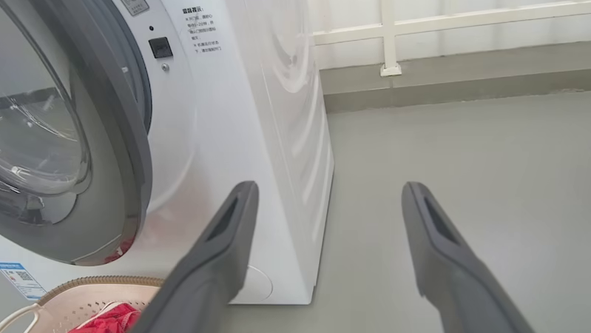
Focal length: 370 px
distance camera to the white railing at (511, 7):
1.17 metres
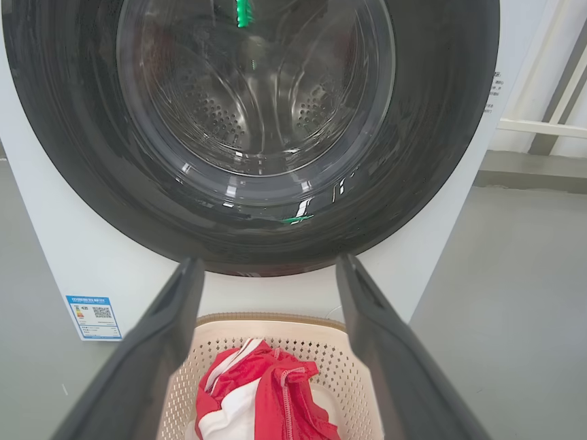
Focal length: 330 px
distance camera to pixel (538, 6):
0.33 metres
